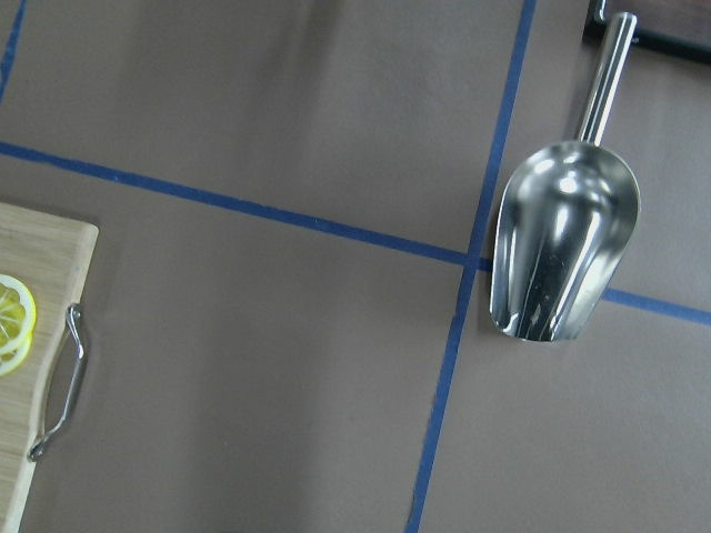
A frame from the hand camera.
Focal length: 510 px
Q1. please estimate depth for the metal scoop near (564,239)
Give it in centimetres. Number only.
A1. 37

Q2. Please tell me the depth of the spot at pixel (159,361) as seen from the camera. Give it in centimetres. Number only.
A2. 39

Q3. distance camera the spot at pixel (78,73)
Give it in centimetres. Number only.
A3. 41

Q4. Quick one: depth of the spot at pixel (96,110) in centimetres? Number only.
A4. 41

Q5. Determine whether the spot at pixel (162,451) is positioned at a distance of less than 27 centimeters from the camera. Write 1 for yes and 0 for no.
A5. 0

